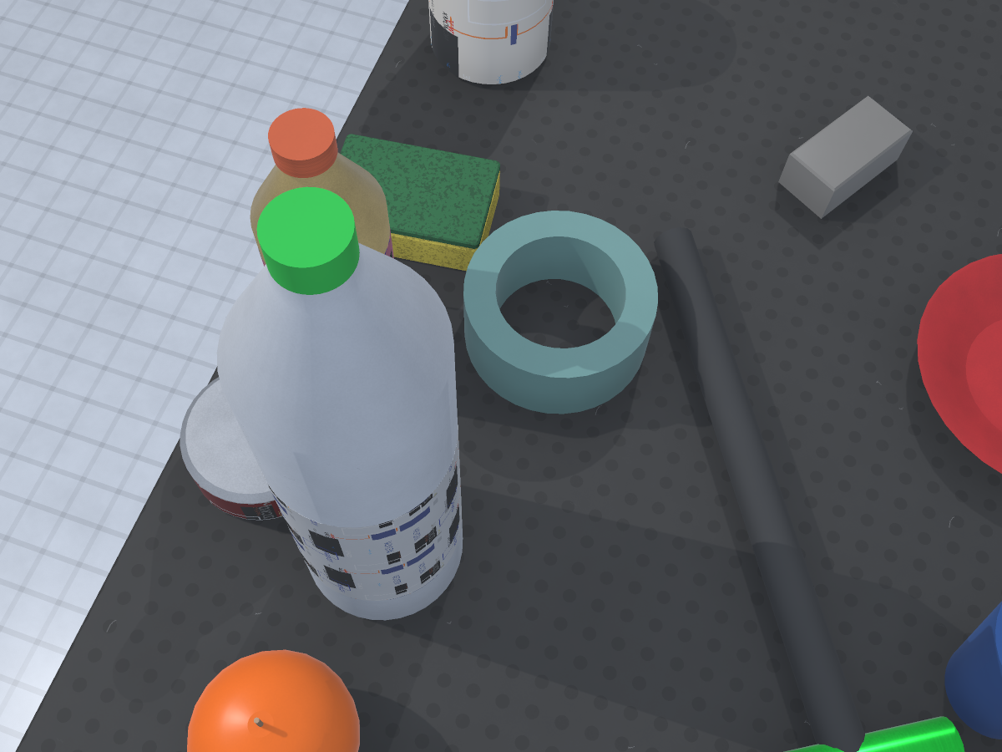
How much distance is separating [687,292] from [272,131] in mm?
282

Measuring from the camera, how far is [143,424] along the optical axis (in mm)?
1436

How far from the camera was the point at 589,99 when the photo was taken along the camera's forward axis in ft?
2.50

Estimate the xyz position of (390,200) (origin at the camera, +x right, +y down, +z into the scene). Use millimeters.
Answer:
(-69, -109, 678)

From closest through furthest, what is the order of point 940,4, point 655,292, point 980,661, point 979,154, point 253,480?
point 980,661, point 253,480, point 655,292, point 979,154, point 940,4

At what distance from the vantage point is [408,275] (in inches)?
15.70

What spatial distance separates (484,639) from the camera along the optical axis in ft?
1.94

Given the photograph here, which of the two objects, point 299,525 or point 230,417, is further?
point 230,417

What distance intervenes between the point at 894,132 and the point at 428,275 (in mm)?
318

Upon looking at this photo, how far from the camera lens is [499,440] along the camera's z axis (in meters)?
0.64

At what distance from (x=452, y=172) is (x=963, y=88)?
0.38 m

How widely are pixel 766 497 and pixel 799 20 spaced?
0.39 metres

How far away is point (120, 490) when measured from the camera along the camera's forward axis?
1.39 metres

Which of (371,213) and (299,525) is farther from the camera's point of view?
(371,213)

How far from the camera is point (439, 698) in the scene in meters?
0.58

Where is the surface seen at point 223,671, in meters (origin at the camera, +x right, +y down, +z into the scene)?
(-0.134, 0.142, 0.525)

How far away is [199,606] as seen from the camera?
596 mm

